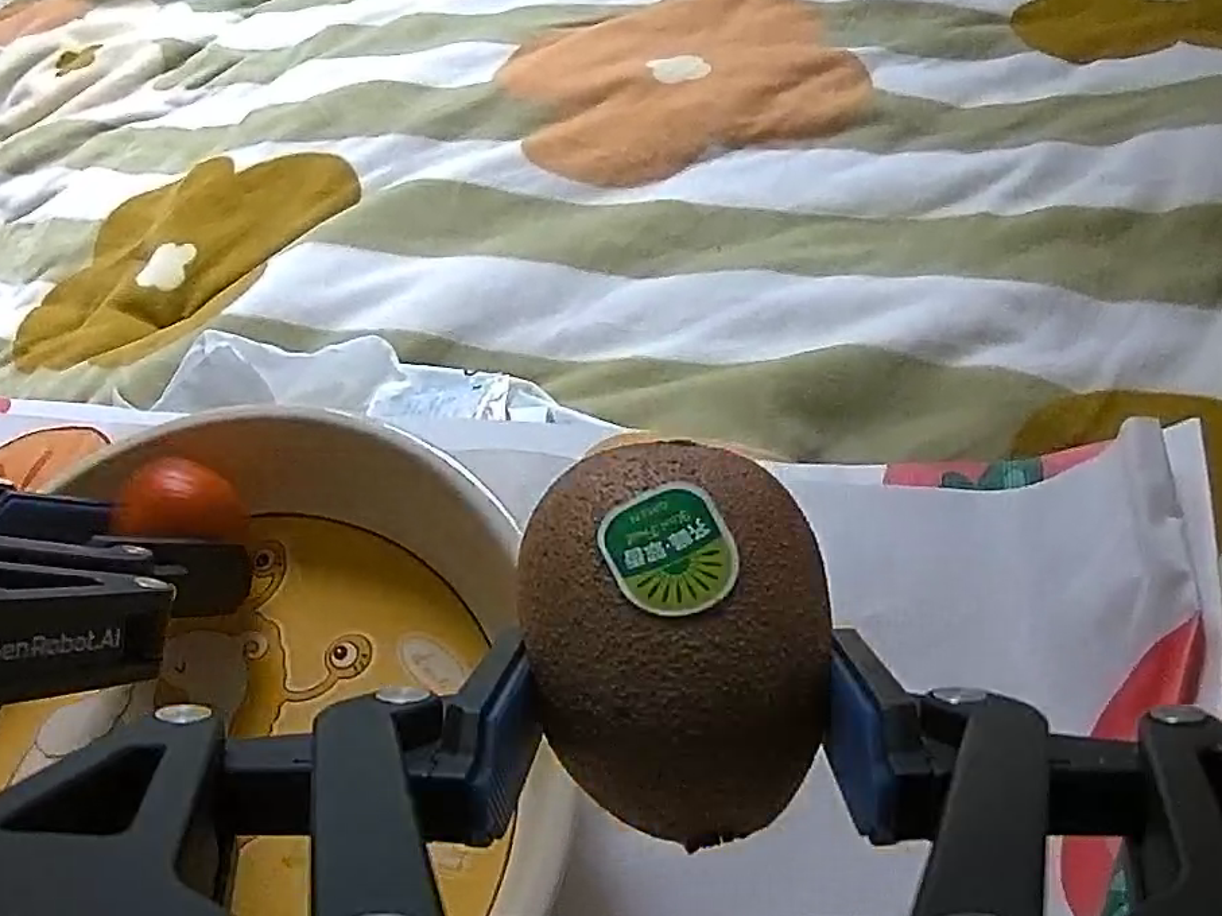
Can you tell whether the kiwi @ 685,699 is broader than 2.5 cm? (yes/no) Answer: yes
Tell me the actual length of the kiwi @ 685,699. Answer: about 5.5 cm
Please tell me the depth of the kiwi @ 685,699 as seen from the camera. Answer: about 11.9 cm
